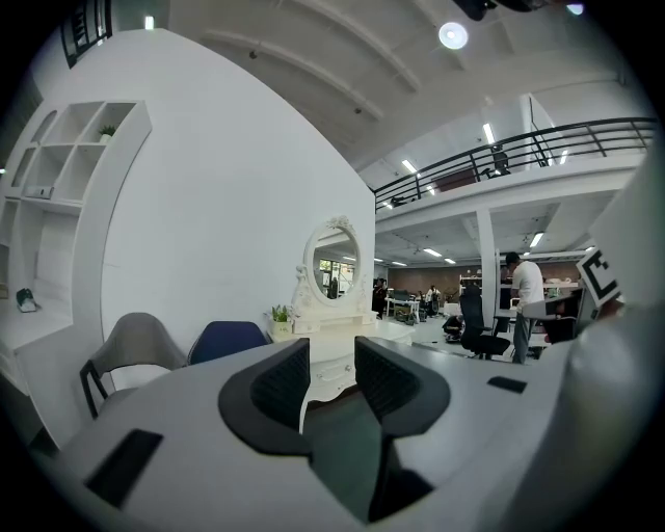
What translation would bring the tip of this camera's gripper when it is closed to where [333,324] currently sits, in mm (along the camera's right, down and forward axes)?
(13, 375, 962)

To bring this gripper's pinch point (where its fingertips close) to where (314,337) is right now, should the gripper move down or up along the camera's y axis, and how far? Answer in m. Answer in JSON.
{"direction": "down", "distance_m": 0.362}

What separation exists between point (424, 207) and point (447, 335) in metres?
3.32

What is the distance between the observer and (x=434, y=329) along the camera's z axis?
4123 mm

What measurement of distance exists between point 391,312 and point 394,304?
0.38 meters

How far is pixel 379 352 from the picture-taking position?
8.5cm

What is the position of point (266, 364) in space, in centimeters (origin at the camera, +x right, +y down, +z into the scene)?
(-3.4, 5.4, 7.3)

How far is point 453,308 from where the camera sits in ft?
16.33

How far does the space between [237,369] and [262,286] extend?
902 mm

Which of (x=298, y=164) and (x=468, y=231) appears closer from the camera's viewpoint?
(x=298, y=164)

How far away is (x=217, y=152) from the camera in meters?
0.70

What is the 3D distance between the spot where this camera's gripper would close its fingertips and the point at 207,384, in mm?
88

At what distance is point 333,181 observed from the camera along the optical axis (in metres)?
1.24

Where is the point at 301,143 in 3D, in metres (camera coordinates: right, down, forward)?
(-0.225, -0.966, 1.065)

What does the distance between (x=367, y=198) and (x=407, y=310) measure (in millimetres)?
5393

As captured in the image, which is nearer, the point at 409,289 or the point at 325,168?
the point at 325,168

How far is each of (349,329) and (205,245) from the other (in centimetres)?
101.6

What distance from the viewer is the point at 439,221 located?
2.77 metres

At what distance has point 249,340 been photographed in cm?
73.9

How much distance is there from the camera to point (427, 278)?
614.0 centimetres

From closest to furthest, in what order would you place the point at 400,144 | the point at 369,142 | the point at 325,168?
the point at 325,168
the point at 400,144
the point at 369,142

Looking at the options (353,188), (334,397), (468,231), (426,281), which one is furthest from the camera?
(426,281)

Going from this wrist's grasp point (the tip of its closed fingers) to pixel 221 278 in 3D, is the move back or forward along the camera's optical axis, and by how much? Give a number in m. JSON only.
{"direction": "forward", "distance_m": 0.649}

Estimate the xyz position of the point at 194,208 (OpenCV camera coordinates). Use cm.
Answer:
(-72.3, -30.1, 66.0)

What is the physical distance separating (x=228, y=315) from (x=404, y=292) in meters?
6.41

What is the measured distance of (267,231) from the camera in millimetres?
911

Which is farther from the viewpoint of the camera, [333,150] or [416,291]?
[416,291]
